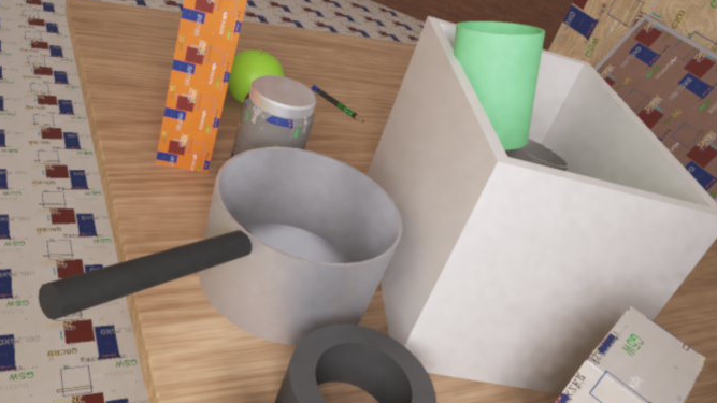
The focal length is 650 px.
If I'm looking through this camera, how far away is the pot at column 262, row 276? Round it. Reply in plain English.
In this image, the depth of the pot at column 262, row 276 is roughly 0.52 m.
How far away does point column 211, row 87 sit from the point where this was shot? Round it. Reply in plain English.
From the lens, point column 211, row 87 is about 0.67 m away.
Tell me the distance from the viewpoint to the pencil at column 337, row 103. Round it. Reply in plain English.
The pencil at column 337, row 103 lies at roughly 0.96 m from the camera.
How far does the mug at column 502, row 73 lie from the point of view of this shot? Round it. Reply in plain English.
The range from the camera to the mug at column 502, row 73 is 0.59 m.
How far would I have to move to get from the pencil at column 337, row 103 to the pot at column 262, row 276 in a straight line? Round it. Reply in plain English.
Going straight from the pencil at column 337, row 103 to the pot at column 262, row 276 covers 0.49 m.
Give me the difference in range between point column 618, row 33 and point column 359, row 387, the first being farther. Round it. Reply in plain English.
Relative to the camera, point column 618, row 33 is deeper than point column 359, row 387 by 0.79 m.
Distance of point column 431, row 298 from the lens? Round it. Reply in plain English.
The camera is separated from point column 431, row 298 by 0.53 m.
